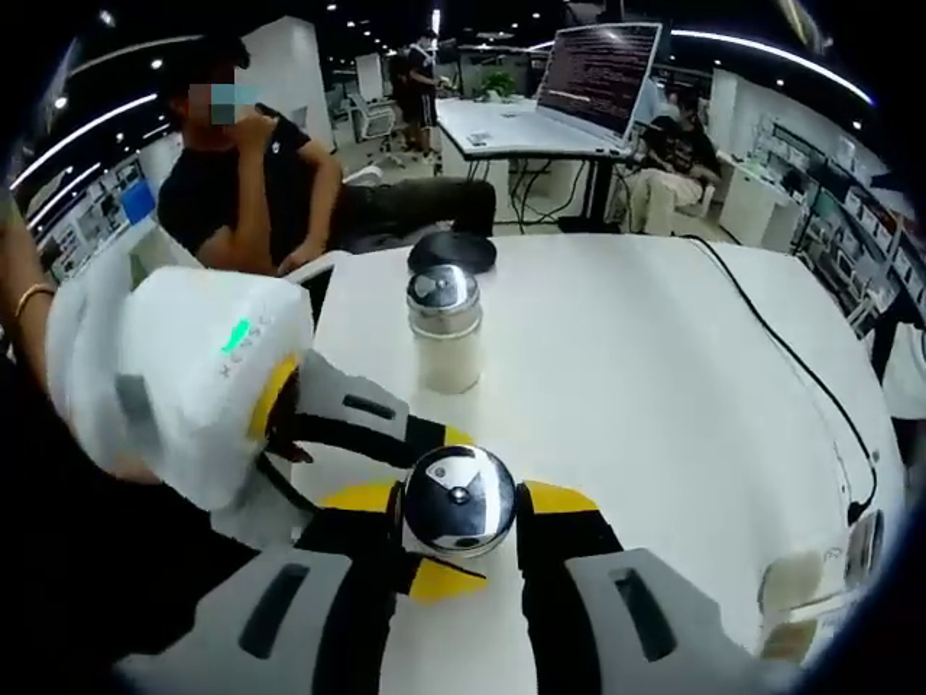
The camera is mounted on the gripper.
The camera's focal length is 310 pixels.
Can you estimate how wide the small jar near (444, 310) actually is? The small jar near (444, 310) is roughly 41 millimetres across.
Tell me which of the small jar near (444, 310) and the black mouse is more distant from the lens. Ranking the small jar near (444, 310) and the black mouse by depth, the farther comes out as the black mouse.
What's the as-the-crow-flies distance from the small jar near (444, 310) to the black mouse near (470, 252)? distance from the small jar near (444, 310) to the black mouse near (470, 252) is roughly 180 millimetres
